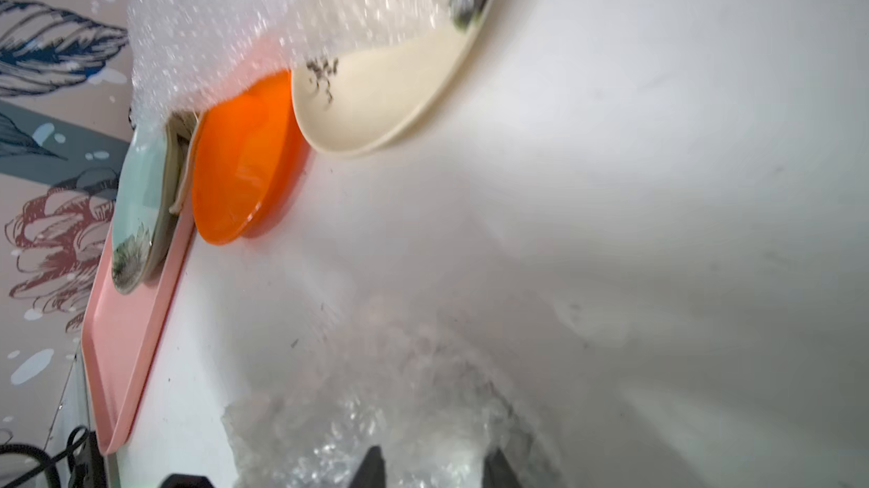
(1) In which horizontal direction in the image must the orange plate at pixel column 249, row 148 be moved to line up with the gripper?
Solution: right
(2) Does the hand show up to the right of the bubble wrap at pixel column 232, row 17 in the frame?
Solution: yep
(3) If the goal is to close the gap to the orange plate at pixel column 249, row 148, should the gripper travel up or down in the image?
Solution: up
